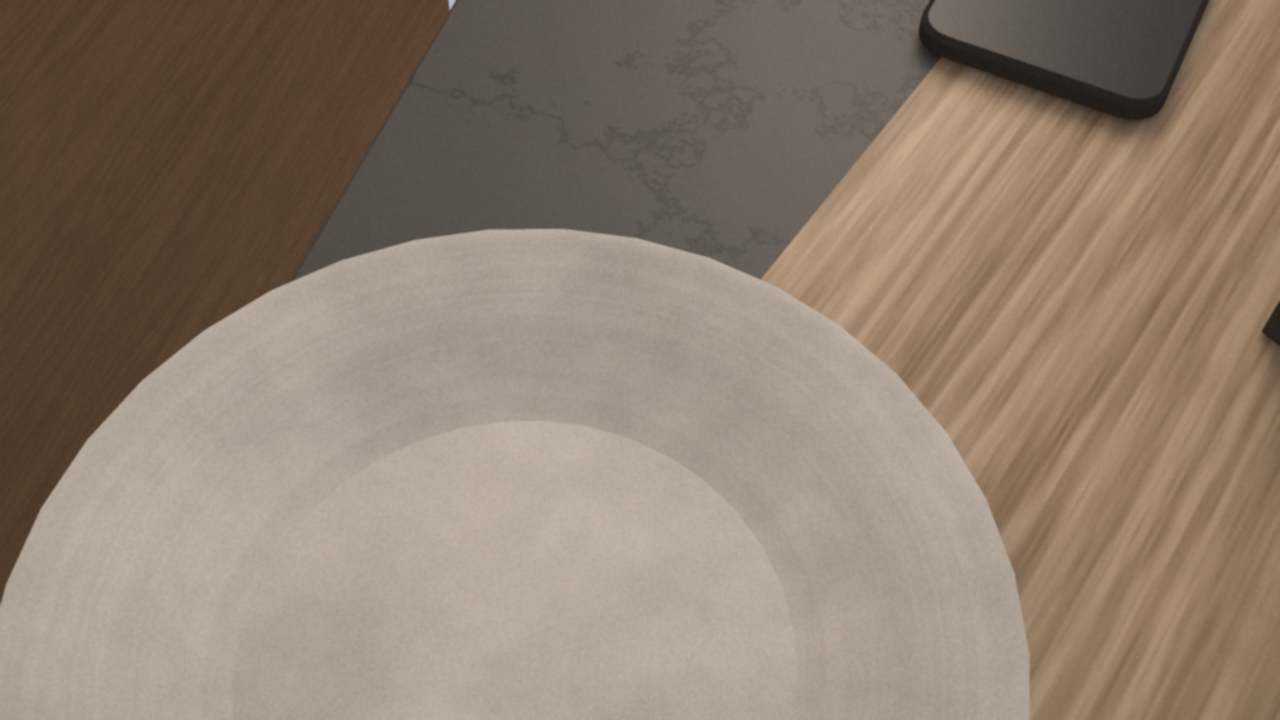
Question: Looking at this photo, what's the depth of point column 181, row 630?
Answer: Approx. 32.5 cm

Question: What's the depth of point column 31, row 685 in this frame?
Answer: Approx. 30.5 cm

Question: Camera-to-point column 154, row 701 range?
Answer: Approx. 31.4 cm

Question: How much distance lies between point column 376, row 375 and point column 16, row 539, point to point?
Answer: Approx. 39.9 cm

Question: Depth to point column 376, row 375, please.
Answer: Approx. 36.3 cm

Question: Which is the more faraway one, point column 16, row 539 or point column 651, row 537?
Answer: Point column 16, row 539

Question: How far back from the lens is point column 292, row 262?
Answer: Approx. 89.8 cm

